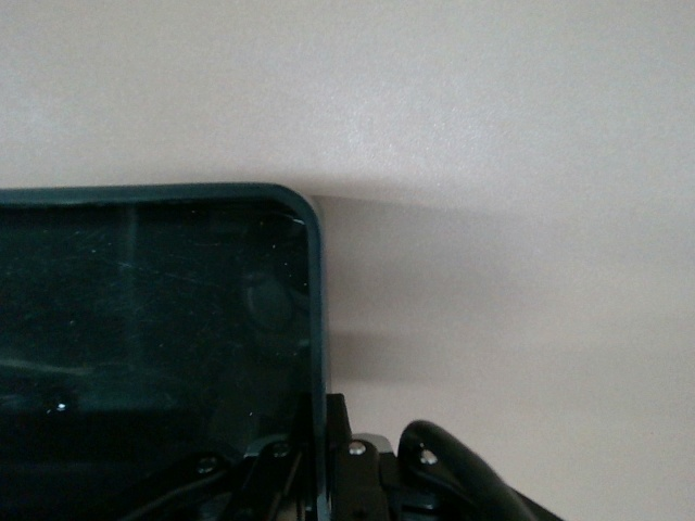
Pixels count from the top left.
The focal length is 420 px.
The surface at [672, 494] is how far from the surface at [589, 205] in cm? Best guess: 18.5cm.
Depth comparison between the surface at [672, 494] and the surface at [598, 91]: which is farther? Probably the surface at [672, 494].
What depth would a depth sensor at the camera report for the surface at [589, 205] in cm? About 21.4cm from the camera.
